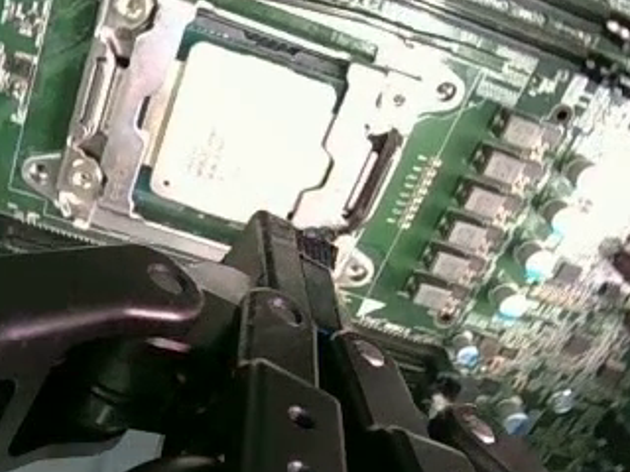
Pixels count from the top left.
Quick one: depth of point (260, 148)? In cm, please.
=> Roughly 20.1 centimetres from the viewpoint.
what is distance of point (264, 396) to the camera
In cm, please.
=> Around 9.3 centimetres.
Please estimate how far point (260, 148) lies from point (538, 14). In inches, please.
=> approx 2.9 inches
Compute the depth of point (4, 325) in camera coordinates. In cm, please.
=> I'd say 8.3 centimetres.
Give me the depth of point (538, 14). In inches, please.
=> Roughly 7.9 inches from the viewpoint.
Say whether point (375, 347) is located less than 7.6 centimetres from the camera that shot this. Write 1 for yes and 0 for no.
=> 0
